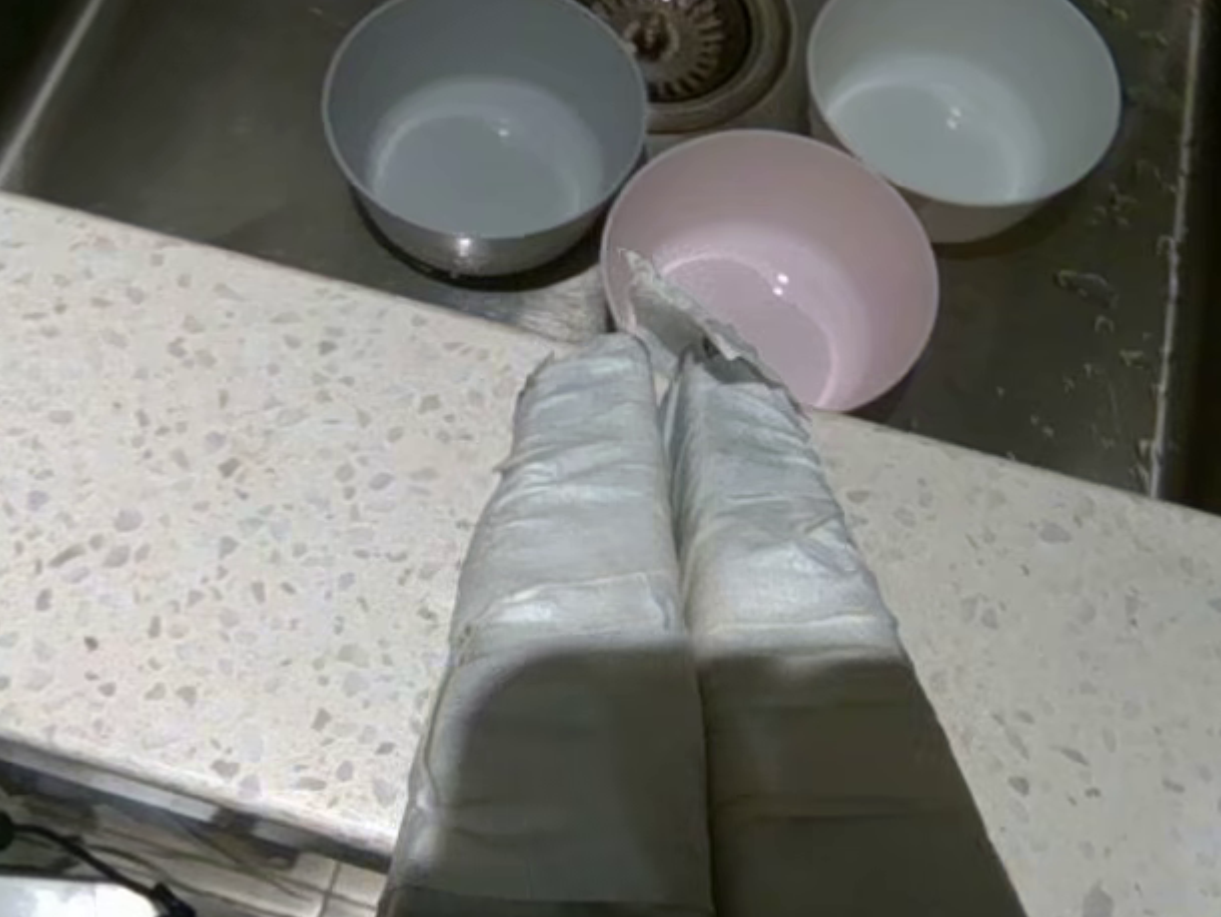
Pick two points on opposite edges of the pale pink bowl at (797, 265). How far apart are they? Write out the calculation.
True size ≈ 12.1 cm
Endpoints: (620, 193), (933, 322)
Size in pixels = √((933 − 620)² + (322 − 193)²) = 339 px
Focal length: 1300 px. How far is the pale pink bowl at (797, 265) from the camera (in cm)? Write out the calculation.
Distance = focal length × true size ÷ size in pixels = 1300 × 12.1 ÷ 339 = 46.4 cm
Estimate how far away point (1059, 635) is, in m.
0.219
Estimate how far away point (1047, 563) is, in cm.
22.4
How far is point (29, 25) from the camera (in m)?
0.500
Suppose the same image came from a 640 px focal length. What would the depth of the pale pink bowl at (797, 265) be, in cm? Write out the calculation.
Distance = focal length × true size ÷ size in pixels = 640 × 12.1 ÷ 339 = 22.8 cm
